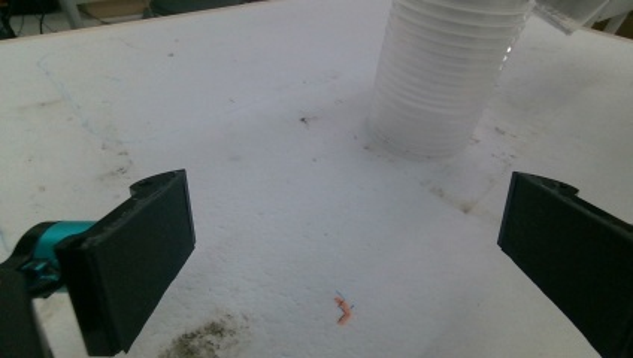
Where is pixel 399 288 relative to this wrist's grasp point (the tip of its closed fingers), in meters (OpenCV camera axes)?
(0.026, 0.040, 0.027)

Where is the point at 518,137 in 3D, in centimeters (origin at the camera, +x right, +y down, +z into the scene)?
(15.0, -3.1, 23.9)

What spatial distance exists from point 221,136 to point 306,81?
103 millimetres

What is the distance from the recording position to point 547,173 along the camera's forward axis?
209 millimetres

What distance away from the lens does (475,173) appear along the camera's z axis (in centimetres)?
20.3

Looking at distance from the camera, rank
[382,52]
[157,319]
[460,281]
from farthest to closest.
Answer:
[382,52] → [460,281] → [157,319]

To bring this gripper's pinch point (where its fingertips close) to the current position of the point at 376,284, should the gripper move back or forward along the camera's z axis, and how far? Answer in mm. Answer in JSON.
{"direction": "forward", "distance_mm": 28}

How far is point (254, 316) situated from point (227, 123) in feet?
0.454

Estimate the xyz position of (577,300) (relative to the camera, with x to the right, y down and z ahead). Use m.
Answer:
(0.058, 0.027, 0.071)

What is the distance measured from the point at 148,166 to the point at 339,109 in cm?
13.8

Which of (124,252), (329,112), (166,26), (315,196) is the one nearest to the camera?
(124,252)

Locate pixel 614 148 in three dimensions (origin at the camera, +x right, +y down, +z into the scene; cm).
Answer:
(22.1, -2.3, 23.9)

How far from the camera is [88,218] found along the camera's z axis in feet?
0.506

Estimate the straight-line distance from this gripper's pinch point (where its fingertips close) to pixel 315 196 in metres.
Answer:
0.065

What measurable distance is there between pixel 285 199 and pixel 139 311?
111 millimetres

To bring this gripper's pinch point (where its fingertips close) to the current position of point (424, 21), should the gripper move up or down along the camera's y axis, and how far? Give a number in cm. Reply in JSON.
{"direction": "up", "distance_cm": 8.7}

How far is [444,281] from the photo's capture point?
0.145 meters

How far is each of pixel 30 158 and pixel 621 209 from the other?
0.343 meters

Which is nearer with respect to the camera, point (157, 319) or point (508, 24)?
point (157, 319)

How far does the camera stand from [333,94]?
0.867 feet

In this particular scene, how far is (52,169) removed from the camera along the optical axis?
176 millimetres

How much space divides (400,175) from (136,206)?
15.6cm

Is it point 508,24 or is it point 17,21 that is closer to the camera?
point 508,24

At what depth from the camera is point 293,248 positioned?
0.152 m

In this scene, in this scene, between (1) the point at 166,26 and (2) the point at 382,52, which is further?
(1) the point at 166,26

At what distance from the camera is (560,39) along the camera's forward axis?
0.429 m

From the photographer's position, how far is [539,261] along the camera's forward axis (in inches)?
3.23
